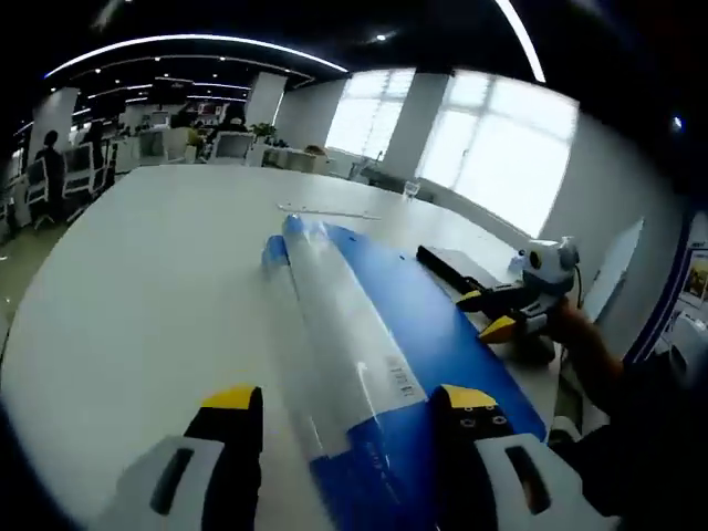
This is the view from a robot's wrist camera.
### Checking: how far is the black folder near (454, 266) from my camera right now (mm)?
~424 mm

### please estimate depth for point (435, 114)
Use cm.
~243.1 cm

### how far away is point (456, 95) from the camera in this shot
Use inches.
~82.7 in

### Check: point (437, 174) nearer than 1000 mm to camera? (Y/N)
N

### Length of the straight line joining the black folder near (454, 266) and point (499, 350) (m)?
~0.196 m

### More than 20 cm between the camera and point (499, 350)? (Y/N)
Y

